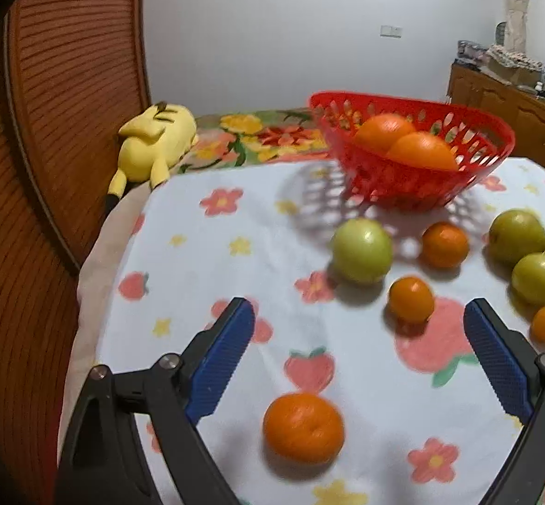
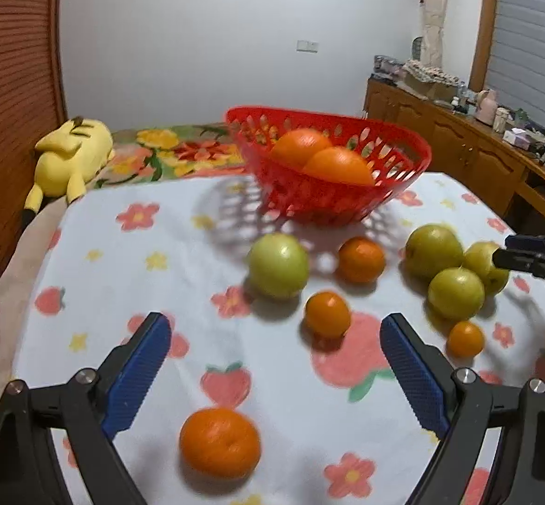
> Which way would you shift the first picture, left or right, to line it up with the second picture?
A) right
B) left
B
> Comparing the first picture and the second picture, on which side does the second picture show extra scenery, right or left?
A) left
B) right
B
